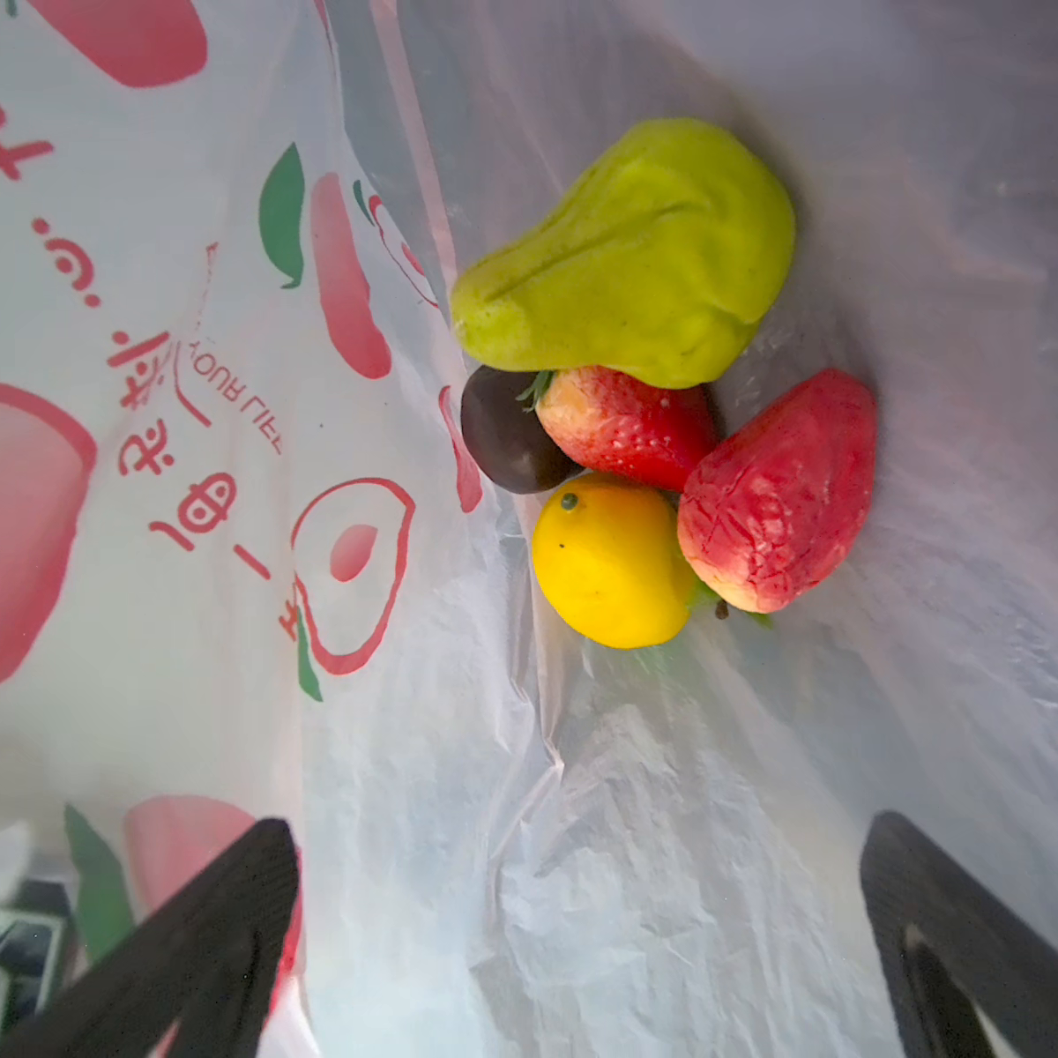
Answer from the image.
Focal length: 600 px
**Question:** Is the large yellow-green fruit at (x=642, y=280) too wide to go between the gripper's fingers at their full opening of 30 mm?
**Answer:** Yes

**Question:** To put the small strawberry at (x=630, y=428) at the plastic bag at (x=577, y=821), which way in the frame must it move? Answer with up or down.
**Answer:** down

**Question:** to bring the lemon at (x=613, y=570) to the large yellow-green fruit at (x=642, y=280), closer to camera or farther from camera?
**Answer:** closer

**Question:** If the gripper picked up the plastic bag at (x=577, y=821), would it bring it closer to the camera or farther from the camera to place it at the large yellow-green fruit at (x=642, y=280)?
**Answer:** closer

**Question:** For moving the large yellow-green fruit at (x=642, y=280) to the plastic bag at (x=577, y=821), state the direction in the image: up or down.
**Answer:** down

